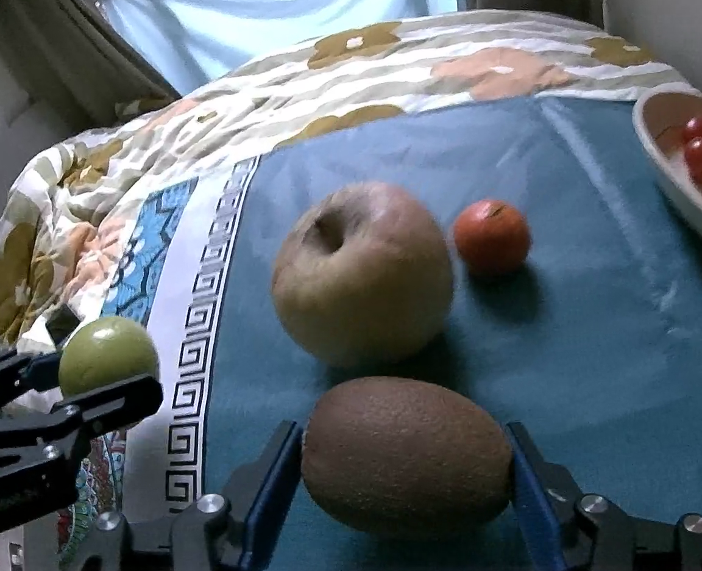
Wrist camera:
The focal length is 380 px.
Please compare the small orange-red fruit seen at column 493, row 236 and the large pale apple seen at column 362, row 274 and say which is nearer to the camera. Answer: The large pale apple
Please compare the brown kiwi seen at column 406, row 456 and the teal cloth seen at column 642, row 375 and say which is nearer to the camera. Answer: The brown kiwi
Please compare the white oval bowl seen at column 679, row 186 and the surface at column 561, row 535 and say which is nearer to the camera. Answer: The surface at column 561, row 535
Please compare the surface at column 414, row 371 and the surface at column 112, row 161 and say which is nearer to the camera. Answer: The surface at column 414, row 371
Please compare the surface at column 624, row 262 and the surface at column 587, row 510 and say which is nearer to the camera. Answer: The surface at column 587, row 510
